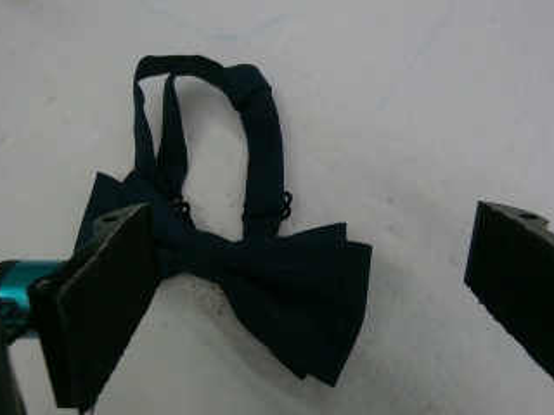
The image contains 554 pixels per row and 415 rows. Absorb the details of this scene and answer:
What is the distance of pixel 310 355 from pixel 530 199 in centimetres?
10.3

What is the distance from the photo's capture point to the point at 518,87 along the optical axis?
16.4 centimetres

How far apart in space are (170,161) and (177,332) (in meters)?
0.074

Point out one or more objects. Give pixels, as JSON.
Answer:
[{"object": "bow tie", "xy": [269, 267]}]

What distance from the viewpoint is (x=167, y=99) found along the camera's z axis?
16.8cm

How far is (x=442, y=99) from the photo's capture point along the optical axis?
16.7 centimetres

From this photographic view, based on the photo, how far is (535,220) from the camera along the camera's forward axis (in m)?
0.084

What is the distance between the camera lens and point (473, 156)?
0.155 m

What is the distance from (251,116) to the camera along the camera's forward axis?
0.542ft

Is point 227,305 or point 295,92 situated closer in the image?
point 227,305

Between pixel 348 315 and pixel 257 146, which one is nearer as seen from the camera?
pixel 348 315

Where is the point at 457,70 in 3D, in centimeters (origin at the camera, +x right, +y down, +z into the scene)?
(8.2, -6.3, 17.1)

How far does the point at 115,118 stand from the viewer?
7.45 inches

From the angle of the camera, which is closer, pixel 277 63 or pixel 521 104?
pixel 521 104

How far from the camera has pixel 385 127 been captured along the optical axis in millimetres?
166

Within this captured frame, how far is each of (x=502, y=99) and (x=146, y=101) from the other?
167 mm

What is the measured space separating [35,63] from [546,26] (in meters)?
0.265

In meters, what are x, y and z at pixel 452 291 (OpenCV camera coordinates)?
(0.064, 0.031, 0.137)
